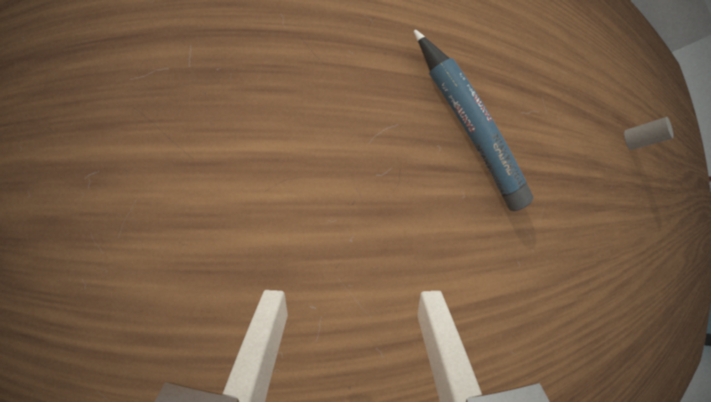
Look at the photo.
How far back from the marker at <477, 125> is the cylinder at <648, 133> along the optical axis?
5.4 cm

What is the distance between the camera and the surface at <472, 234>?
14.9 cm

Can you estimate how far the cylinder at <648, 133> is from the marker at <477, 125>?
24.2 cm

Depth of the surface at <365, 61> from the viewer?
14.3 cm

For this image, determine the depth of the surface at <163, 208>.
10.9 cm

